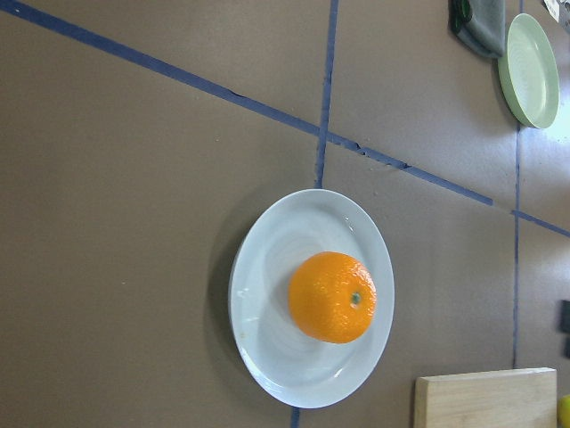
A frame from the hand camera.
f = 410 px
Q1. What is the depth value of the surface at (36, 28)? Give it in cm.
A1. Maybe 26.3 centimetres.

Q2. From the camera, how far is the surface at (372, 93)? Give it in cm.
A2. That's 45.3 centimetres.

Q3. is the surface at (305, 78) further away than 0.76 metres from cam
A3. No.

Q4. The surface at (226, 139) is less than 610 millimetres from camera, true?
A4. Yes.

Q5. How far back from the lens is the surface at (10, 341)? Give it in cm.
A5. The surface at (10, 341) sits about 24.4 centimetres away.

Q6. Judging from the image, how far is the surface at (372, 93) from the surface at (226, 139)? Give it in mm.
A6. Just about 196 millimetres.

